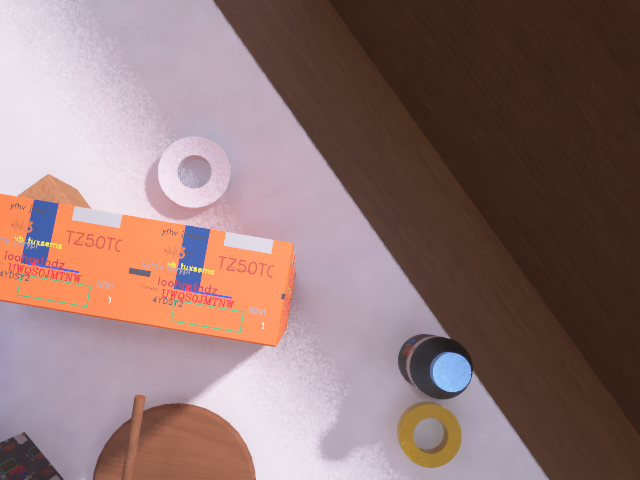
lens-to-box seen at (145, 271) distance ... 364 millimeters.
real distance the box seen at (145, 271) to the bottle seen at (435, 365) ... 262 millimeters.
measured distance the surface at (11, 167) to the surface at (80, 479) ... 300 millimeters.
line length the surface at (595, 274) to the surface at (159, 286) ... 952 millimeters.
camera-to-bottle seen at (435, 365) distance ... 535 millimeters.
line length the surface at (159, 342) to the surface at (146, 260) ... 300 millimeters.
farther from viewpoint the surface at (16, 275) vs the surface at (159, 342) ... The surface at (159, 342).
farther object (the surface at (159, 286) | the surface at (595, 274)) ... The surface at (595, 274).
